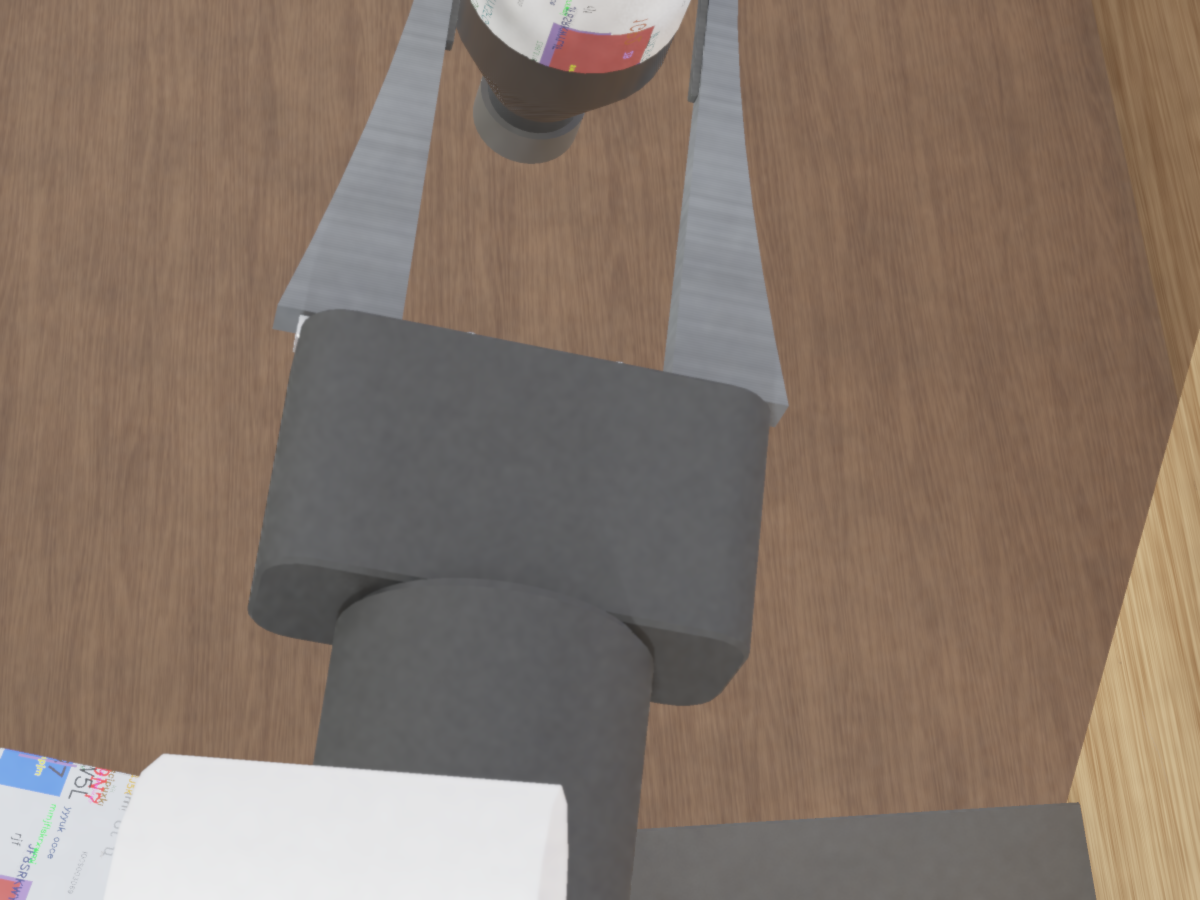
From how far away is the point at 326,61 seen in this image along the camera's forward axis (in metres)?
2.006

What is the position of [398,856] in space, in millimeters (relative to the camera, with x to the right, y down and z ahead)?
(-28, 56, 359)

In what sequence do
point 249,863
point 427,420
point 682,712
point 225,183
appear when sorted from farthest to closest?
point 225,183 > point 682,712 > point 427,420 > point 249,863

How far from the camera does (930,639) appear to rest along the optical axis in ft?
5.608

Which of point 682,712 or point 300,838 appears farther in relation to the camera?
point 682,712

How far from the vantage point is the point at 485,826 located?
364 millimetres

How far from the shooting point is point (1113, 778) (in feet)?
2.736

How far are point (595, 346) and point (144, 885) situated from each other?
149.8cm

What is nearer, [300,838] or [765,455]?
[300,838]

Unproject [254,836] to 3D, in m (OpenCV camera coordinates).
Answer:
(-0.048, 0.054, 0.361)

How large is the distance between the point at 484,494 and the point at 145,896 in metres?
0.205

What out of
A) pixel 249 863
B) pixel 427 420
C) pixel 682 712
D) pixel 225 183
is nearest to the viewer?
pixel 249 863

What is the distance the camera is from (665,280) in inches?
74.01

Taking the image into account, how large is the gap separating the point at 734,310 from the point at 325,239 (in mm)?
96

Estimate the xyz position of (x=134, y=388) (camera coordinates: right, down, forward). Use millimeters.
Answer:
(-332, -44, 1840)

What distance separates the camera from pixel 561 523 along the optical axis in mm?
552

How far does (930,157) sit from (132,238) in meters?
0.598

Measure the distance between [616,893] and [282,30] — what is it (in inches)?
62.19

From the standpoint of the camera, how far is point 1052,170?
1926 mm

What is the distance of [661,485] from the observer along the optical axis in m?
0.561

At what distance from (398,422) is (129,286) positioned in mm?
1375

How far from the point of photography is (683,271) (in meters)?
0.605
